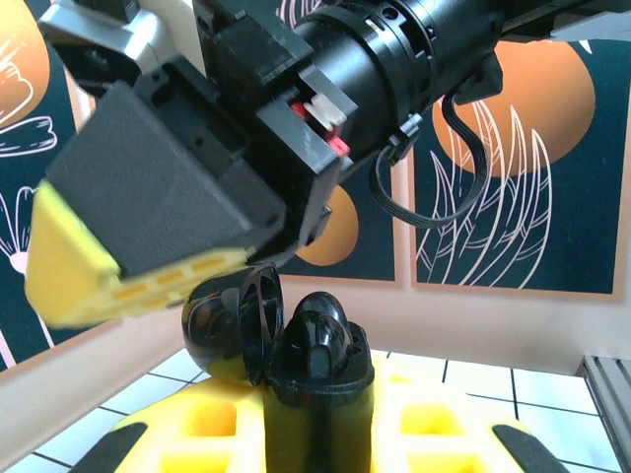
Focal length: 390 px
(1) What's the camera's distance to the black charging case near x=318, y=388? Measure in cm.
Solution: 6.6
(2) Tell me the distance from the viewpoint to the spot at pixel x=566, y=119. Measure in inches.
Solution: 23.1
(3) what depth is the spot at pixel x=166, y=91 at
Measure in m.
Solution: 0.118
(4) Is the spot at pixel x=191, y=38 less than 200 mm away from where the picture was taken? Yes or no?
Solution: yes
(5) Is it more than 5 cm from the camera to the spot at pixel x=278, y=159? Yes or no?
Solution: yes
